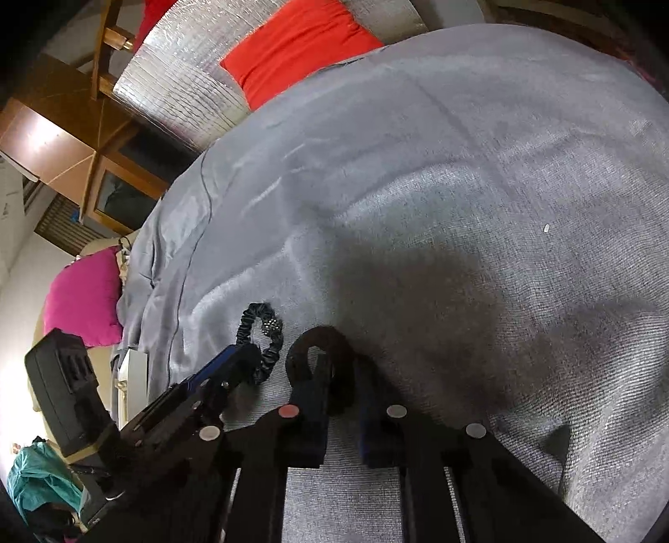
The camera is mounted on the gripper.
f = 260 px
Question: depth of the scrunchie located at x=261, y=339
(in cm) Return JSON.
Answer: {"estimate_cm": 17.7}

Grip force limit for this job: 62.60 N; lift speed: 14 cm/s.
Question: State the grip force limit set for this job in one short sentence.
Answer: The grip force limit is 62.60 N.

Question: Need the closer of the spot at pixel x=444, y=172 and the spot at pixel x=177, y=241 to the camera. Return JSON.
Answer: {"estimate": "spot at pixel x=444, y=172"}

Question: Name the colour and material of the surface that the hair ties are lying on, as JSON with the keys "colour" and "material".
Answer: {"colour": "grey", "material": "fabric"}

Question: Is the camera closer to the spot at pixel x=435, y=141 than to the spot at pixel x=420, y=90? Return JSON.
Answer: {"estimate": true}

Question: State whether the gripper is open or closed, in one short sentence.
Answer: The gripper is open.

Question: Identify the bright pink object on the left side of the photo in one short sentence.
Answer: It is a pink cushion.

